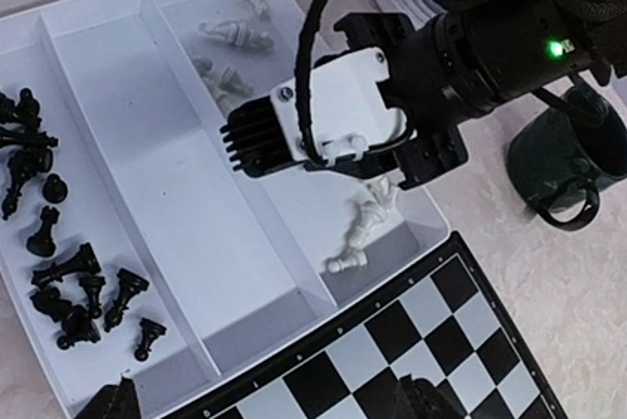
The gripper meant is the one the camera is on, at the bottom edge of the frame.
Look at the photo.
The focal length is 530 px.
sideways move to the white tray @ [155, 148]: 6.8 cm left.
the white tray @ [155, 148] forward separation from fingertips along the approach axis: 24.5 cm.
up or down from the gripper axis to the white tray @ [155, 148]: Down.
